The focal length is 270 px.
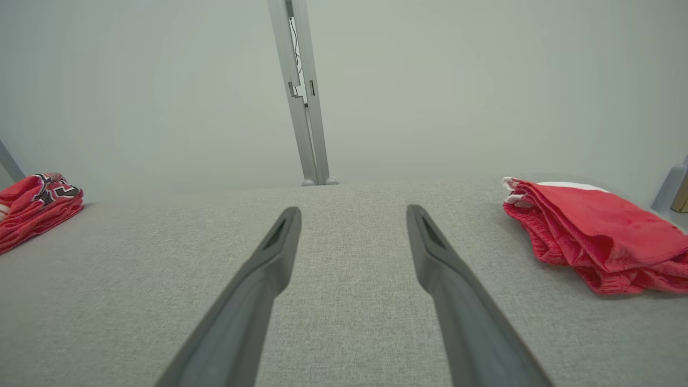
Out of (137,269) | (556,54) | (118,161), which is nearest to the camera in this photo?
(137,269)

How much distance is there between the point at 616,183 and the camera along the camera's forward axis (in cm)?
69.2

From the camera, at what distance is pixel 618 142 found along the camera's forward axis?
0.641 metres

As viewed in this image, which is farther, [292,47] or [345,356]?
[292,47]

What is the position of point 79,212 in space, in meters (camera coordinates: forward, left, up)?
(0.467, 0.482, -0.037)

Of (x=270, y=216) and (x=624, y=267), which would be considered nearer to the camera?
(x=624, y=267)

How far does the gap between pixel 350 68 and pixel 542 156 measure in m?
0.542

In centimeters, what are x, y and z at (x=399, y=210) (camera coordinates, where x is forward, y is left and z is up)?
(34.9, -7.5, -2.5)

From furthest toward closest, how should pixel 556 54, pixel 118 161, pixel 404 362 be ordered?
1. pixel 118 161
2. pixel 556 54
3. pixel 404 362

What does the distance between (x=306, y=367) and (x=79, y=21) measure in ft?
3.026

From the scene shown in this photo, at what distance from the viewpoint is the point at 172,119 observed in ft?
2.336

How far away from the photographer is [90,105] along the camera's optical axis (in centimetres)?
71.0

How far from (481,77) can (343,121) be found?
33.8 cm

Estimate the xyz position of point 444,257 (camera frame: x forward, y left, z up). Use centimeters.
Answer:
(8.1, -3.1, -2.0)

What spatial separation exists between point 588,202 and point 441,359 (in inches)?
9.30

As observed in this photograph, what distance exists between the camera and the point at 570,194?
0.274 m

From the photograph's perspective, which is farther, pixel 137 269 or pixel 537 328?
pixel 137 269

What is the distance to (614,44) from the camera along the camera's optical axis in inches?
21.43

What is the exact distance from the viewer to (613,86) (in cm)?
58.4

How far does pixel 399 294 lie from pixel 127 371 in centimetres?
22.7

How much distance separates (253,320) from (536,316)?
0.775ft

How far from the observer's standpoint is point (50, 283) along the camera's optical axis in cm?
29.0

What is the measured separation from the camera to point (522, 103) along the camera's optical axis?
2.043ft
